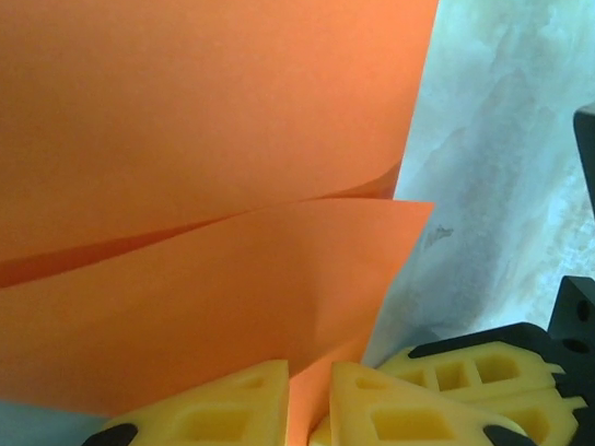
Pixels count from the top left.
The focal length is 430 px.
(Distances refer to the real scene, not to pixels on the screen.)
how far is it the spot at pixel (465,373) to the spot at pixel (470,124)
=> 66 mm
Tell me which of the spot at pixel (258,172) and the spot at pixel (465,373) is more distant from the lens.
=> the spot at pixel (465,373)
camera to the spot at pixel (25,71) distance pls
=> 47 mm
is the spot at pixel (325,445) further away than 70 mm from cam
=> yes
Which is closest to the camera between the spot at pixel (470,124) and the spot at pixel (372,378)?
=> the spot at pixel (372,378)
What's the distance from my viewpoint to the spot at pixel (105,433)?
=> 62 mm
